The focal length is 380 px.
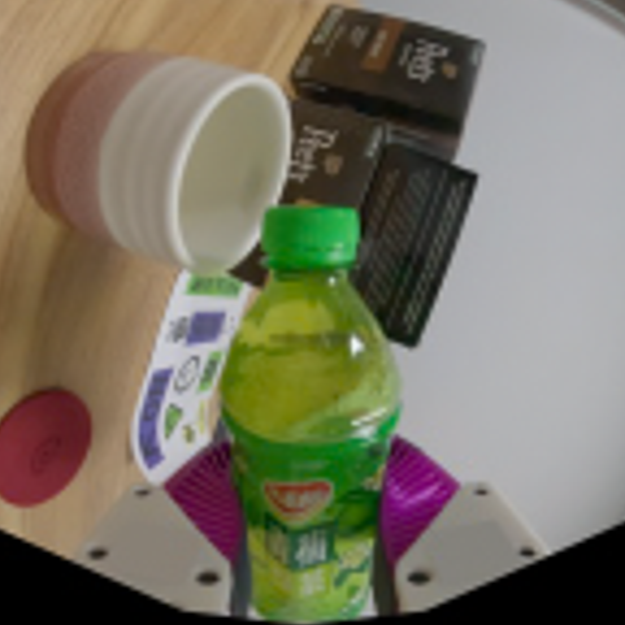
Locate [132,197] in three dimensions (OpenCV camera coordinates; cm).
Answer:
(-5.1, -3.2, 9.6)

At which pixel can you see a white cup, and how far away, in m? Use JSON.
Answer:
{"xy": [206, 167], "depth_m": 0.156}

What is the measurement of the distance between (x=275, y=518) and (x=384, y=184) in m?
0.216

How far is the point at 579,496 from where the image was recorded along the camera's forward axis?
1.157 metres

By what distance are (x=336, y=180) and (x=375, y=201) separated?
31mm

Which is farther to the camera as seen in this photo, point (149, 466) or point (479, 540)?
point (149, 466)

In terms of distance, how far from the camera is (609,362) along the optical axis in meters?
1.051

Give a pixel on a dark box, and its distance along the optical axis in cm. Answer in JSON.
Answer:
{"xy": [388, 67], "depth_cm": 24.5}

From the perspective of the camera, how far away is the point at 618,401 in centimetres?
105.8

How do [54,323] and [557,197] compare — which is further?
[557,197]

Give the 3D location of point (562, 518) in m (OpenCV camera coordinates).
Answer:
(1.099, 0.946, 1.192)

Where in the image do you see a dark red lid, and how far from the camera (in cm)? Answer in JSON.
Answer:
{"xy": [41, 449], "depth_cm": 16.5}

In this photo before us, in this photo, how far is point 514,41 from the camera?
3.147ft

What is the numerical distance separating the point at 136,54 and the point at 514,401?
139.9 centimetres

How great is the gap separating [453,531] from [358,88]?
0.928ft

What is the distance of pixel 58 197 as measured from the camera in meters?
0.109

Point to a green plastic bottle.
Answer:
(310, 405)

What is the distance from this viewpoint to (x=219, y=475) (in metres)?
0.112

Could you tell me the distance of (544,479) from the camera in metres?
1.190

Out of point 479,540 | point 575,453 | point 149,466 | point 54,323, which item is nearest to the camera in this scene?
point 479,540

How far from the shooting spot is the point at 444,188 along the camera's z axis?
0.779ft
